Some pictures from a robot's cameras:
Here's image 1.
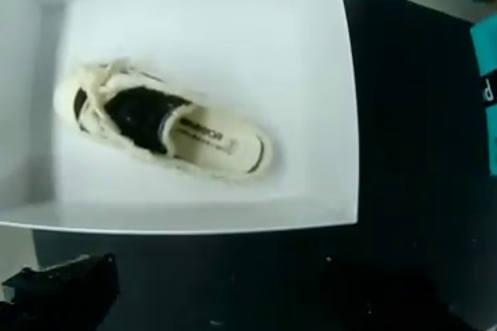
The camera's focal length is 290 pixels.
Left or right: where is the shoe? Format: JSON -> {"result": "left"}
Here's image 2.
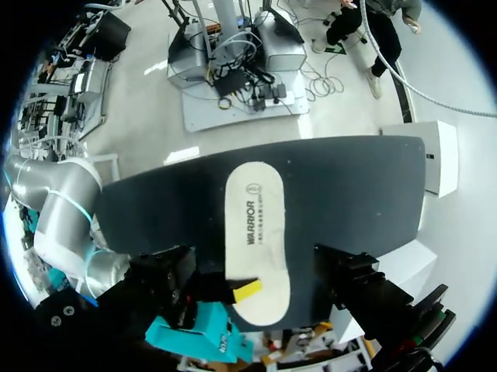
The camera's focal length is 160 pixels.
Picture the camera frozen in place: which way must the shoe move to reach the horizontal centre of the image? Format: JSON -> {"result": "left"}
